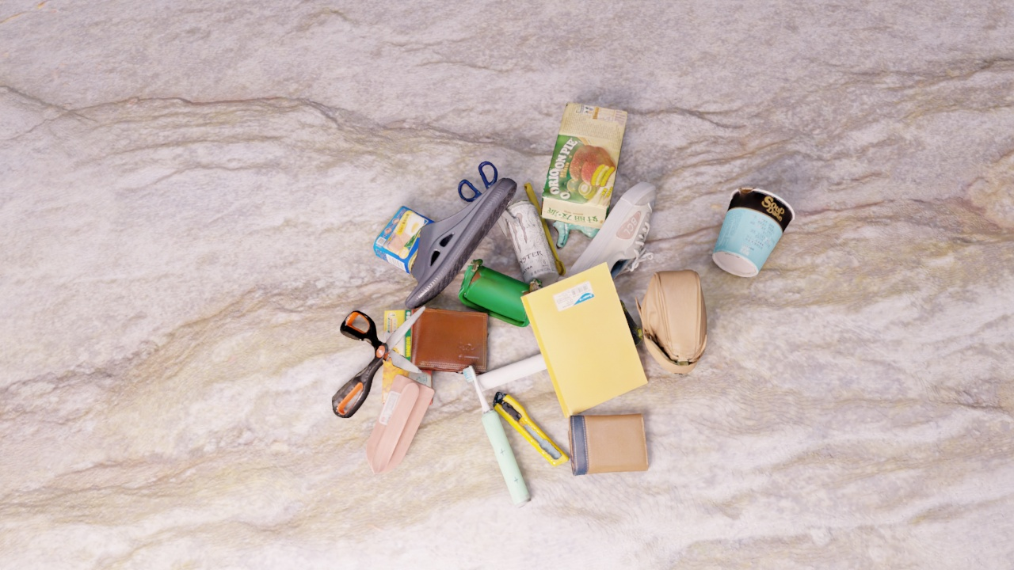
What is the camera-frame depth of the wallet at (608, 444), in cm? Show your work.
Edge pixels: (570, 444), (646, 444)
True span across the line of sight ≈ 11.5 cm
Apparent span = 646 − 570 = 76 px
Focal length ≈ 730 px
Distance from the camera = focal length × true span ÷ apparent span = 730 × 11.5 ÷ 76 = 110.5 cm
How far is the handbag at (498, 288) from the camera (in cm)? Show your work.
Edge pixels: (458, 294), (529, 322)
True span across the line of sight ≈ 12.2 cm
Apparent span = √((529 − 458)² + (322 − 294)²) = 76 px
Distance from the camera = focal length × true span ÷ apparent span = 730 × 12.2 ÷ 76 = 117.2 cm
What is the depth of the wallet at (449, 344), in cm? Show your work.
Edge pixels: (411, 340), (487, 340)
True span across the line of sight ≈ 12.0 cm
Apparent span = 487 − 411 = 76 px
Distance from the camera = focal length × true span ÷ apparent span = 730 × 12.0 ÷ 76 = 115.3 cm
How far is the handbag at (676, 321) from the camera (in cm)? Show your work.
Edge pixels: (664, 270), (684, 374)
True span across the line of sight ≈ 15.8 cm
Apparent span = √((684 − 664)² + (374 − 270)²) = 106 px
Distance from the camera = focal length × true span ÷ apparent span = 730 × 15.8 ÷ 106 = 108.8 cm
